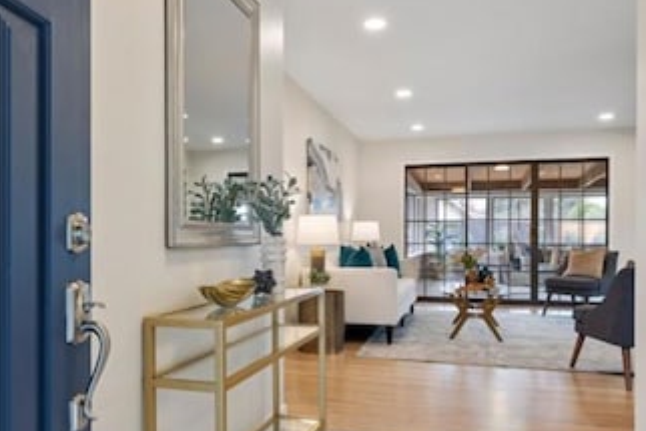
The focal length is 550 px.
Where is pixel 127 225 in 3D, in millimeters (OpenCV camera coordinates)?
(-576, 32, 1581)

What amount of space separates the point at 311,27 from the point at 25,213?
3.45 meters

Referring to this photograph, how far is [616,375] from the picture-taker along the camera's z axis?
4.01 meters

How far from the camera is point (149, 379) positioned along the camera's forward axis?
5.32 ft

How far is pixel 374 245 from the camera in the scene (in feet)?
23.3

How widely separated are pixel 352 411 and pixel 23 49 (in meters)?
2.78

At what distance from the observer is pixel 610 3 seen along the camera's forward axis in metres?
3.67

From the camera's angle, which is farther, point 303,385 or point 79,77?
point 303,385

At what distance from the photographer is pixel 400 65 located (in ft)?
16.1

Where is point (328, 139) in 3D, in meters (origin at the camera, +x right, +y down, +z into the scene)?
(0.04, -0.89, 6.60)

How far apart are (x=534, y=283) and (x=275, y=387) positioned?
6382 millimetres

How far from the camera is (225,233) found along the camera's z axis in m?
2.15

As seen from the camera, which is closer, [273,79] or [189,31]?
[189,31]

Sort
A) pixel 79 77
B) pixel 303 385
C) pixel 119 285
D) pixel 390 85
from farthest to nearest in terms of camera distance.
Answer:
pixel 390 85 → pixel 303 385 → pixel 119 285 → pixel 79 77

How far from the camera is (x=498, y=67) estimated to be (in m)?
5.02

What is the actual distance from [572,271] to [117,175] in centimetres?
696

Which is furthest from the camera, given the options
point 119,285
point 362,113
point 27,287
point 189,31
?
point 362,113

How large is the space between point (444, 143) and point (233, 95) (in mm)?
6345

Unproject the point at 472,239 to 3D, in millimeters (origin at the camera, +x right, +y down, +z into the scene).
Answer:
(2199, 377, 8250)

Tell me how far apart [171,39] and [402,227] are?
6783 millimetres

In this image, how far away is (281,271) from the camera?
2.64 meters

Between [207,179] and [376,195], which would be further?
[376,195]

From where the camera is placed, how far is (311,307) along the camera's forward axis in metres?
4.68
